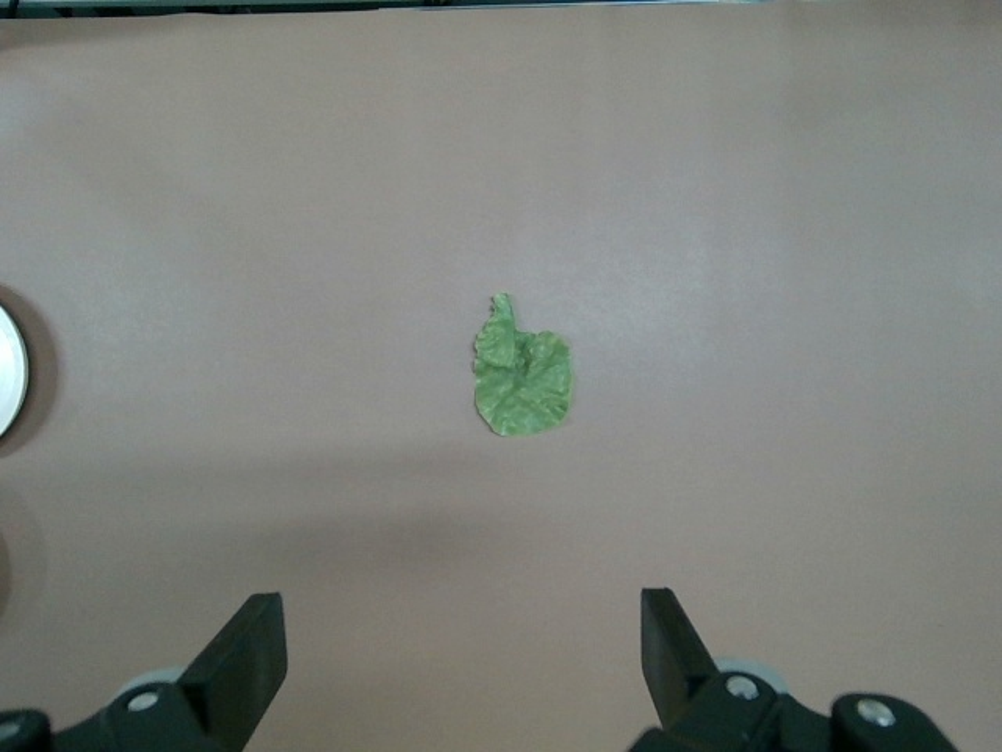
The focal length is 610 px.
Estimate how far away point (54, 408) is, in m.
0.64
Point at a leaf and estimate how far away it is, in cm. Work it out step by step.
Location: (523, 372)
Opposite edges: (475, 364), (570, 364)
Span in the image = 570 - 475 = 95 px
Actual span ≈ 9.9 cm
Distance = focal length · actual span / span in the image = 610 · 9.9 / 95 = 63.6 cm
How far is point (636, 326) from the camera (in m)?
0.63
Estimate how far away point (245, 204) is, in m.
0.63
